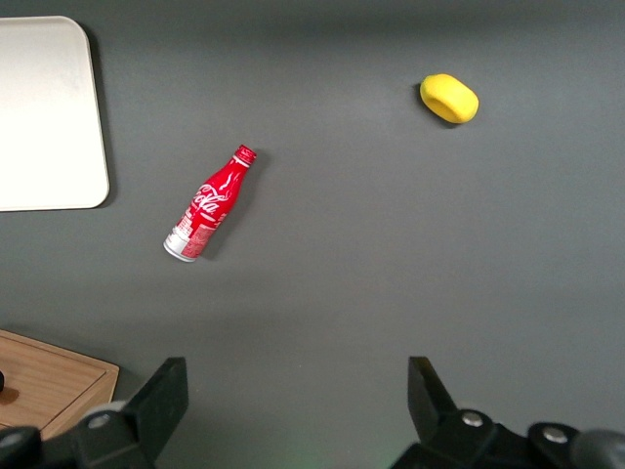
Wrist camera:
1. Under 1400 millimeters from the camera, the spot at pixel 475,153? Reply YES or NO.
YES.
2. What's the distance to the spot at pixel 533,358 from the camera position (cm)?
It's 62.5 centimeters away.
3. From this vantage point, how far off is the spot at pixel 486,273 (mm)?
The spot at pixel 486,273 sits about 599 millimeters away.
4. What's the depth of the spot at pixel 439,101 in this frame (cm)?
Roughly 50.9 centimeters from the viewpoint.
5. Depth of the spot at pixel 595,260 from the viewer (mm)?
Depth: 597 millimeters.
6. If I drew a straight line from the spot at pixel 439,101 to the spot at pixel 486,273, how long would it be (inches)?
roughly 11.0 inches
